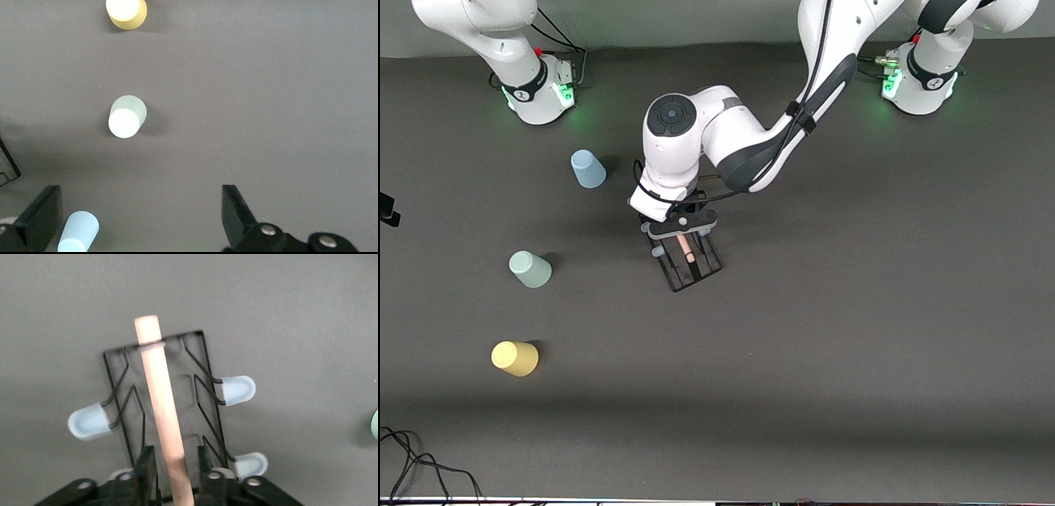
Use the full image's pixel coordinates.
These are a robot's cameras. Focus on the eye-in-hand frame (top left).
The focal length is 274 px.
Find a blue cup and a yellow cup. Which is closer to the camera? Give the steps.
Blue cup: pixel (78, 238), depth ≈ 55.3 cm
Yellow cup: pixel (125, 8), depth ≈ 45.0 cm
Compare the depths: 45.0 < 55.3
Closer to the camera: yellow cup
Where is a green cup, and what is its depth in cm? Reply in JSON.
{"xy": [125, 118], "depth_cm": 49.0}
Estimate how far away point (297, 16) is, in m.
0.540
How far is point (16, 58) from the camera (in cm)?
56.4
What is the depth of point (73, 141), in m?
0.596
